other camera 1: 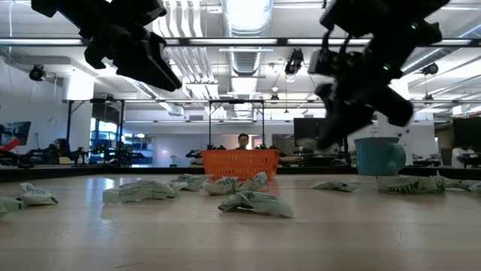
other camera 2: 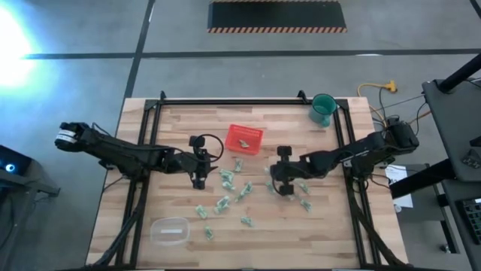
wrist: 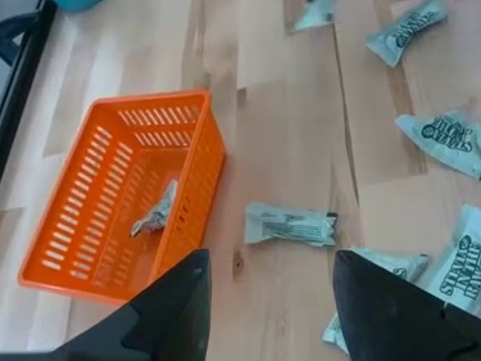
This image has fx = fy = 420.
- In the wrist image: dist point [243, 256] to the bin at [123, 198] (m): 0.123
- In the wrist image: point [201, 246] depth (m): 0.297
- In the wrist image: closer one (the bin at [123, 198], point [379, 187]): point [379, 187]
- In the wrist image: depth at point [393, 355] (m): 0.073
